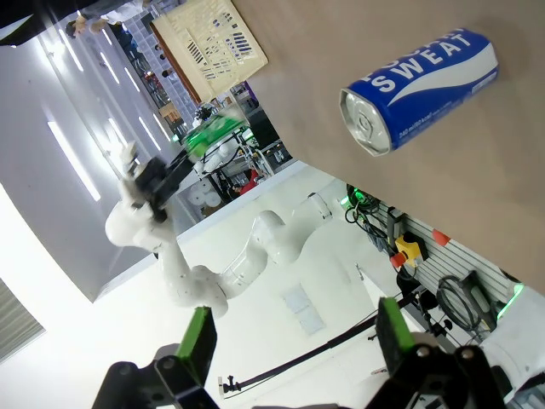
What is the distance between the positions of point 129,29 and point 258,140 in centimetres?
608.2

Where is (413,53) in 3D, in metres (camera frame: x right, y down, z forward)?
(0.101, -0.113, 0.182)

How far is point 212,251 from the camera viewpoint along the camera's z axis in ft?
6.52

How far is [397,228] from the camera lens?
0.84 metres

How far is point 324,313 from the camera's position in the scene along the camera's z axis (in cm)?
242.5

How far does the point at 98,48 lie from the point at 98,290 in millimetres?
5919

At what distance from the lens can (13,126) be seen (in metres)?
1.91

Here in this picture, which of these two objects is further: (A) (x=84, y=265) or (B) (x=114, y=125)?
(B) (x=114, y=125)

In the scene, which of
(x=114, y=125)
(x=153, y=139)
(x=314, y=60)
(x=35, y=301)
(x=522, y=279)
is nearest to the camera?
(x=522, y=279)

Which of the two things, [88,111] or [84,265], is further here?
[88,111]

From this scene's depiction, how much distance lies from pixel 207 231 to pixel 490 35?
1887 millimetres

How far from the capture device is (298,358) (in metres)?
0.75

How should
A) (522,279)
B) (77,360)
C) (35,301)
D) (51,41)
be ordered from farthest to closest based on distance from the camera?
(51,41) > (77,360) > (35,301) > (522,279)

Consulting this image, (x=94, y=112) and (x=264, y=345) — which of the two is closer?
(x=264, y=345)

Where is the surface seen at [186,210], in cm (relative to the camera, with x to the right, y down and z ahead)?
(-161.9, -2.6, 563.2)

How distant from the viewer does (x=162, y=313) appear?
2.02m

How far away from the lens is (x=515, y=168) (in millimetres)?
221

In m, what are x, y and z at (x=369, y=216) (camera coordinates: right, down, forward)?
(0.330, 0.018, 1.006)

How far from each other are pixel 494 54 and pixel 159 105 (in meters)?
7.84

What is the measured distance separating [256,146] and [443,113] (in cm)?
275.6

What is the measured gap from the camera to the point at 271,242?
100.7 centimetres

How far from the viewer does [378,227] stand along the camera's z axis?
997 mm

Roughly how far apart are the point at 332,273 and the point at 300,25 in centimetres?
205.0
